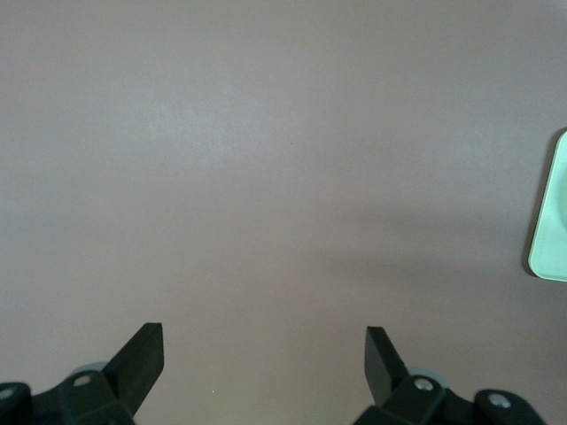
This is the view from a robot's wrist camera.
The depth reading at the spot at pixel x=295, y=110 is 0.601 meters.
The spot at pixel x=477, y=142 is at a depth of 0.588 meters.
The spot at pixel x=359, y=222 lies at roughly 0.621 meters from the camera.
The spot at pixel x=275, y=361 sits 0.669 meters from the camera.
